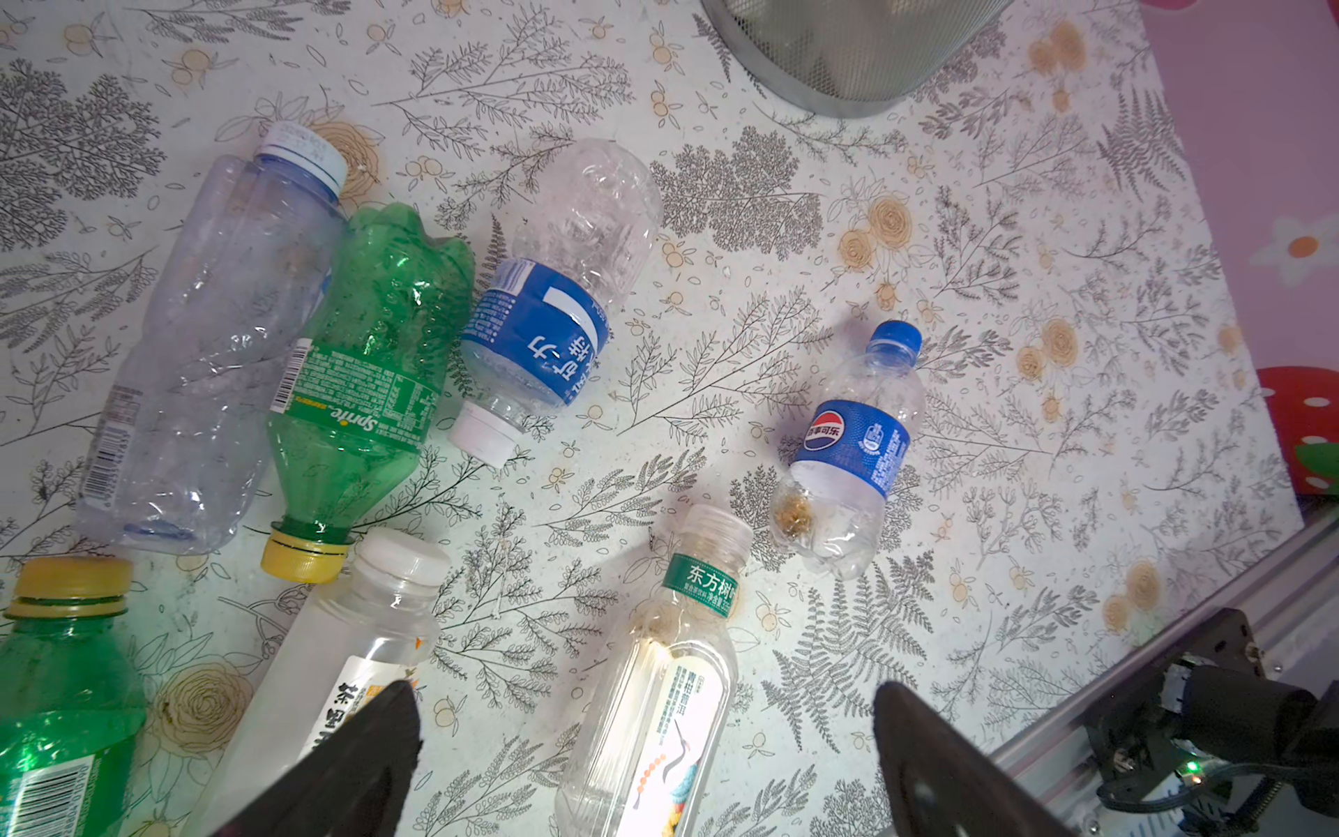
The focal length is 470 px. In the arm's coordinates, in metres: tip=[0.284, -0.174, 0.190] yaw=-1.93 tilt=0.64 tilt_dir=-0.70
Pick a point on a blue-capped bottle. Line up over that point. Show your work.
Blue-capped bottle: pixel (830, 501)
Going straight down, the gripper lands at: (565, 579)
Offset right in the image ≈ 0.141 m
Offset up in the image ≈ 0.041 m
Image right, in the arm's axes = (cos(yaw), sin(yaw)) = (cos(-1.93), sin(-1.93)) = (-0.352, -0.936)
Image up, in the arm's axes = (-sin(yaw), cos(yaw)) = (0.936, -0.352)
Move = offset right × image right + offset up × image up = 0.141 × (-0.352, -0.936) + 0.041 × (0.936, -0.352) = (-0.011, -0.146) m
New position = tip + move = (0.284, -0.174) + (-0.011, -0.146) = (0.273, -0.320) m
Length of the move = √((-0.011)² + (-0.146)²) = 0.146 m
Already lined up (within 0.02 m)? 0.146 ≥ 0.02, so no
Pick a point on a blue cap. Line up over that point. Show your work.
Blue cap: pixel (899, 333)
Going straight down, the gripper lands at: (565, 579)
Offset right in the image ≈ 0.204 m
Offset up in the image ≈ 0.142 m
Image right, in the arm's axes = (cos(yaw), sin(yaw)) = (cos(-1.93), sin(-1.93)) = (-0.352, -0.936)
Image up, in the arm's axes = (-sin(yaw), cos(yaw)) = (0.936, -0.352)
Move = offset right × image right + offset up × image up = 0.204 × (-0.352, -0.936) + 0.142 × (0.936, -0.352) = (0.061, -0.241) m
New position = tip + move = (0.284, -0.174) + (0.061, -0.241) = (0.345, -0.415) m
Length of the move = √(0.061² + (-0.241)²) = 0.249 m
Already lined up (within 0.02 m)? 0.249 ≥ 0.02, so no
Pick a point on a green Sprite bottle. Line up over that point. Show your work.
Green Sprite bottle: pixel (365, 376)
Going straight down, the gripper lands at: (565, 579)
Offset right in the image ≈ -0.090 m
Offset up in the image ≈ 0.090 m
Image right, in the arm's axes = (cos(yaw), sin(yaw)) = (cos(-1.93), sin(-1.93)) = (-0.352, -0.936)
Image up, in the arm's axes = (-sin(yaw), cos(yaw)) = (0.936, -0.352)
Move = offset right × image right + offset up × image up = -0.090 × (-0.352, -0.936) + 0.090 × (0.936, -0.352) = (0.116, 0.053) m
New position = tip + move = (0.284, -0.174) + (0.116, 0.053) = (0.400, -0.121) m
Length of the move = √(0.116² + 0.053²) = 0.128 m
Already lined up (within 0.02 m)? 0.128 ≥ 0.02, so no
